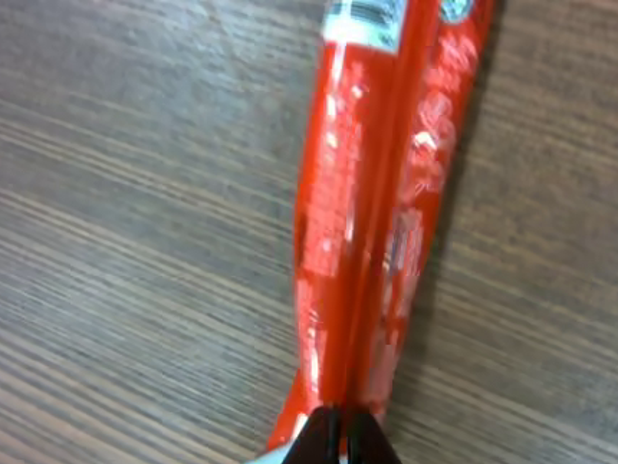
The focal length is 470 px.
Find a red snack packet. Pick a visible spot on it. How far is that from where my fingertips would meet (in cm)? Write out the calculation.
Where the fingertips would meet: at (341, 428), depth ≈ 9.5 cm
Red snack packet: at (398, 58), depth ≈ 8.9 cm
Ahead = object depth - fingertip depth = 8.9 - 9.5 = -0.6 cm
Right of the fingertips ≈ 1.1 cm
Down from the fingertips ≈ -7.3 cm
Straight-line distance = √(ahead² + right² + down²) = √((-0.6)² + 1.1² + (-7.3)²) = 7.4 cm
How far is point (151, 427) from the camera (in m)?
0.140
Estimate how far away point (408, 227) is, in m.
0.097
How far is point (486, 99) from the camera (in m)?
0.095
